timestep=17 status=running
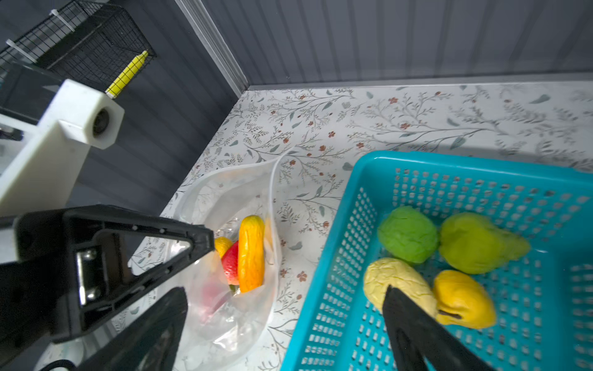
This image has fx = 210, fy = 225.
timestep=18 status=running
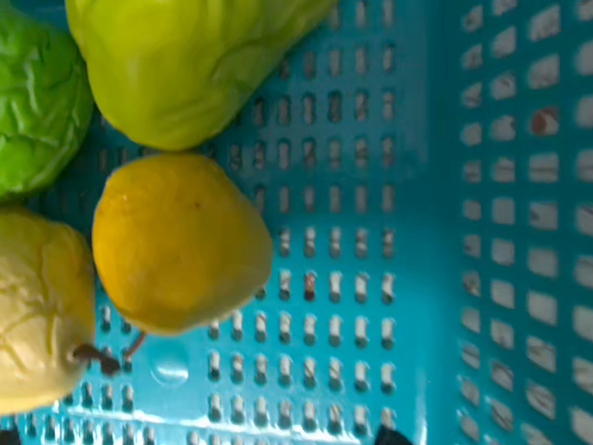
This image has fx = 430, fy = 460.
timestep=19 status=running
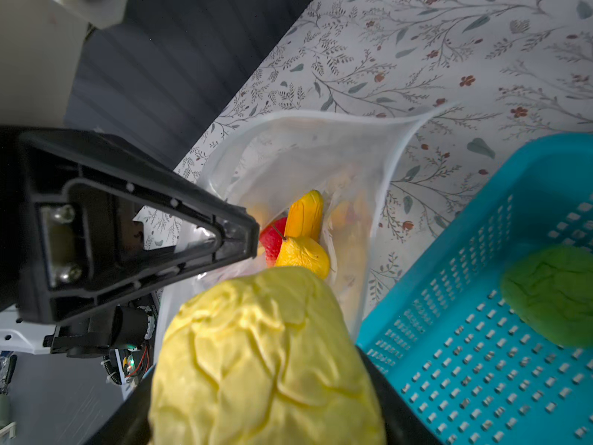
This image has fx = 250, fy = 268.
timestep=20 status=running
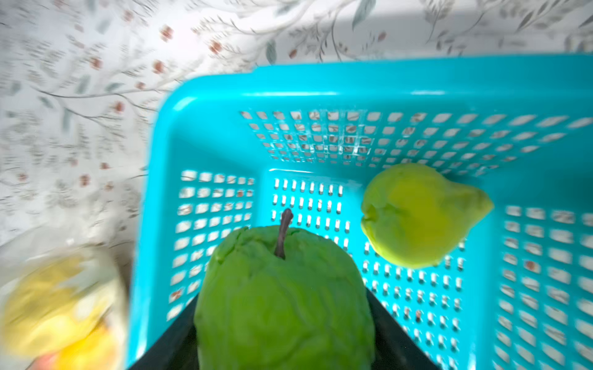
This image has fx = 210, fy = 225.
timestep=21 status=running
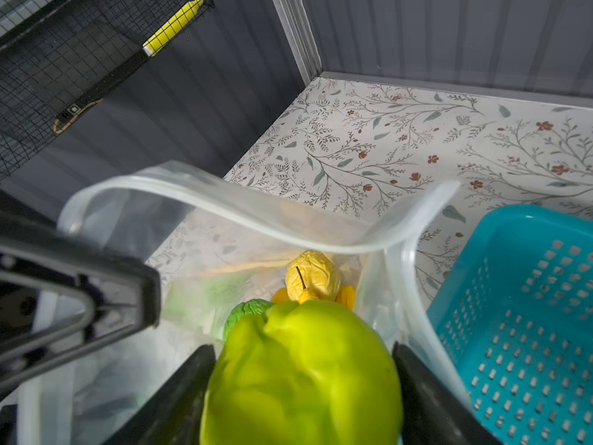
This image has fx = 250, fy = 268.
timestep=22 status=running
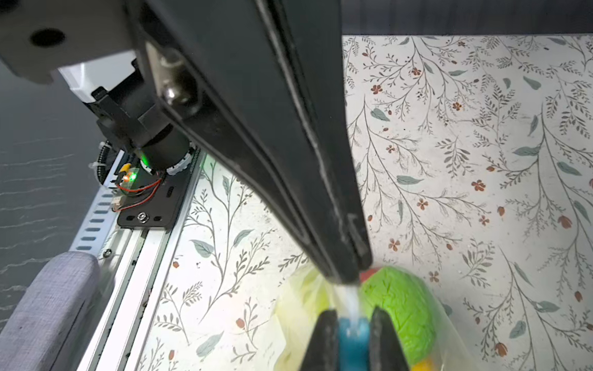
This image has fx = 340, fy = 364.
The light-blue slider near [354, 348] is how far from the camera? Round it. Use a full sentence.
The distance from the camera to the light-blue slider near [354, 348] is 0.09m.
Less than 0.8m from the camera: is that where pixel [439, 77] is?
Yes.
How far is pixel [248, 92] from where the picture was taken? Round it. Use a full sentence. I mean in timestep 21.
The camera is separated from pixel [248, 92] by 0.62m.
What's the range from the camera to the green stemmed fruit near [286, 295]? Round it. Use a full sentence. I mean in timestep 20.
Seen from the camera, the green stemmed fruit near [286, 295] lies at a depth of 0.06m.
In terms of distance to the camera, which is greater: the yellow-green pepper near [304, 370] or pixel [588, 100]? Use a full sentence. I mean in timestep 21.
Of the yellow-green pepper near [304, 370] and pixel [588, 100], the one sitting further away is pixel [588, 100].
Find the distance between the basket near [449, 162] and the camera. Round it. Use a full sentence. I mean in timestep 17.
From the lens, the basket near [449, 162] is about 0.25m away.
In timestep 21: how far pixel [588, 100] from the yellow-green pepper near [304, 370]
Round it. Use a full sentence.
The segment joining pixel [588, 100] and the yellow-green pepper near [304, 370] has a length of 0.52m.
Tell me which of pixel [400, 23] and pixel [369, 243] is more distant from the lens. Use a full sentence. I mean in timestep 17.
Of pixel [400, 23] and pixel [369, 243], the more distant from the viewpoint is pixel [400, 23].
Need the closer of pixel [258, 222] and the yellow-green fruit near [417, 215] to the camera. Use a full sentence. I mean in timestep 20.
Out of pixel [258, 222] and the yellow-green fruit near [417, 215], closest to the camera is the yellow-green fruit near [417, 215].
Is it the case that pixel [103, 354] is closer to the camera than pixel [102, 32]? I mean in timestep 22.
No.
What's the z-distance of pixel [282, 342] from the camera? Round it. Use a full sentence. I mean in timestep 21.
Pixel [282, 342] is at a depth of 0.08m.
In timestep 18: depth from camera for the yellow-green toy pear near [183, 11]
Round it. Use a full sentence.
From where the picture was taken, the yellow-green toy pear near [183, 11] is about 0.10m away.
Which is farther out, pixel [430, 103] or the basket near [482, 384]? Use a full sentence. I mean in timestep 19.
For pixel [430, 103] versus the basket near [482, 384], the deeper object is pixel [430, 103].
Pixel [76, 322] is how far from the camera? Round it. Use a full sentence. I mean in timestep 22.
The estimated depth of pixel [76, 322] from the camera is 0.42m.
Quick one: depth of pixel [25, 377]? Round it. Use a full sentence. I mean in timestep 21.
The depth at pixel [25, 377] is 0.07m.
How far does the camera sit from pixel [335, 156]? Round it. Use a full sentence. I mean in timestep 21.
From where the picture was taken, pixel [335, 156] is about 0.48m away.
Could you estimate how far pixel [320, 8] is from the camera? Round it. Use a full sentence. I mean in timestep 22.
The distance from the camera to pixel [320, 8] comes out to 0.08m.
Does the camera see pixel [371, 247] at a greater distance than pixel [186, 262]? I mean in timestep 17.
Yes.
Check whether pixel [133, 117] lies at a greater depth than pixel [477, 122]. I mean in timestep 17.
Yes.
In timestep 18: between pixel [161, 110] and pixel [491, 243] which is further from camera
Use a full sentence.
Measured from the camera, the farther of pixel [161, 110] and pixel [491, 243] is pixel [491, 243].
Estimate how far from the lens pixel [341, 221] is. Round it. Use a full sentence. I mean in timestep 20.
In camera coordinates, pixel [341, 221] has a depth of 0.19m.
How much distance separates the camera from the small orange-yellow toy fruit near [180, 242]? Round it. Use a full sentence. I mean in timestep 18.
The camera is separated from the small orange-yellow toy fruit near [180, 242] by 0.12m.
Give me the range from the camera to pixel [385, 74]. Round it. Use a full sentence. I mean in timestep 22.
Seen from the camera, pixel [385, 74] lies at a depth of 0.53m.
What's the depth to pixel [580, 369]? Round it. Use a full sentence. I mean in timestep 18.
The camera is separated from pixel [580, 369] by 0.11m.
